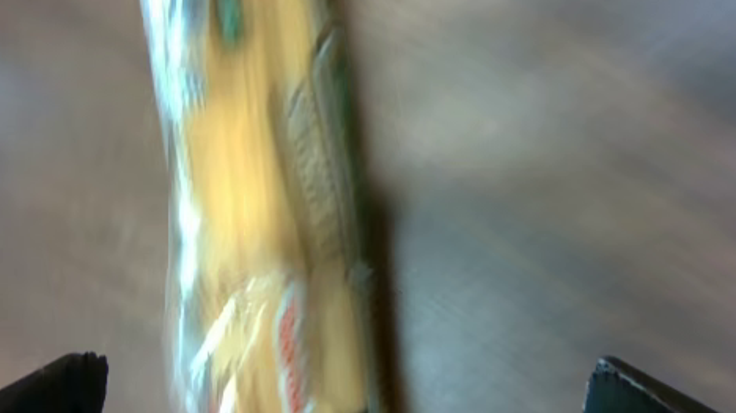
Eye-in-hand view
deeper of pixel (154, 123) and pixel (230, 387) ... Pixel (154, 123)
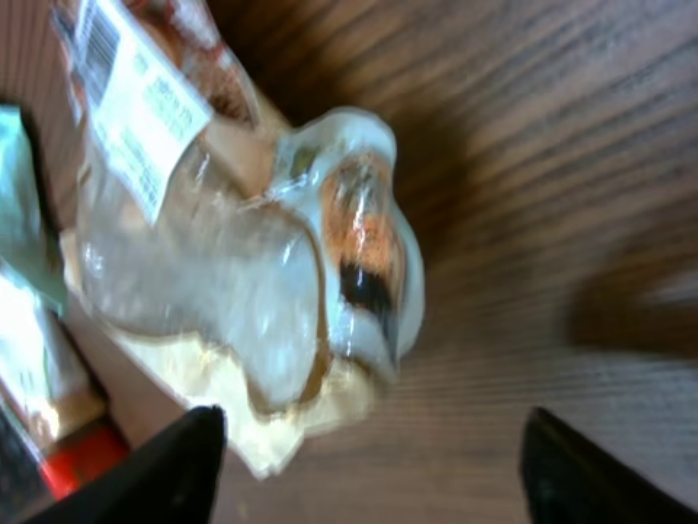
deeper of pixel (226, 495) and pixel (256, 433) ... Pixel (226, 495)
